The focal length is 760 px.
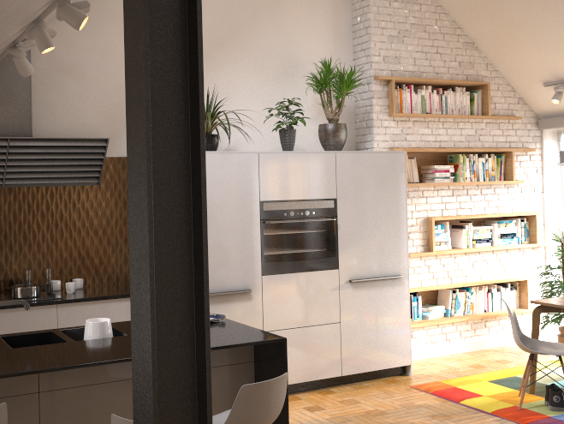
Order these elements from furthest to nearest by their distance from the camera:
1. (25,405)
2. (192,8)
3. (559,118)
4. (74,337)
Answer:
(559,118) > (74,337) > (25,405) > (192,8)

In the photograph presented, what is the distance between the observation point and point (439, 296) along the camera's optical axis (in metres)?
7.94

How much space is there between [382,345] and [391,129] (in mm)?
2065

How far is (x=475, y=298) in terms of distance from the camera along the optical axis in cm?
798

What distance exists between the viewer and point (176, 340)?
1693 mm

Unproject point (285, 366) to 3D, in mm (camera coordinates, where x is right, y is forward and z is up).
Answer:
(16, 4022, -805)

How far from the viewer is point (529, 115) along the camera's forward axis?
327 inches

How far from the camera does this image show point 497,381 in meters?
6.60

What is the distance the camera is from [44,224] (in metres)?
6.00

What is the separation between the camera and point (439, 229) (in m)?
7.76

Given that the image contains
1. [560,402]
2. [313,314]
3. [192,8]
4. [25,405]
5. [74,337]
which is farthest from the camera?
[313,314]

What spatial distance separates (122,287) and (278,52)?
103 inches

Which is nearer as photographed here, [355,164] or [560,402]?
[560,402]

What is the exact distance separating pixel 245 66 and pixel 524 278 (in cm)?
375

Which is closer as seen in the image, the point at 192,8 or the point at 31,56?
the point at 192,8

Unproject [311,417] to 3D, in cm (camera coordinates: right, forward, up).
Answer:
(22, 571, -152)

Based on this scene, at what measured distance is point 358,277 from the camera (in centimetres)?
658

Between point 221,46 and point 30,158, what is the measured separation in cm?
205

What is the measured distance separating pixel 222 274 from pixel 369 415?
59.6 inches

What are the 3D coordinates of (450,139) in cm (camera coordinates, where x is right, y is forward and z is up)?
(170, 775, 74)

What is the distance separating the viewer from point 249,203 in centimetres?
604

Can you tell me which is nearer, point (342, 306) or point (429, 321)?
point (342, 306)

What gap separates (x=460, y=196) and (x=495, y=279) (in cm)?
97
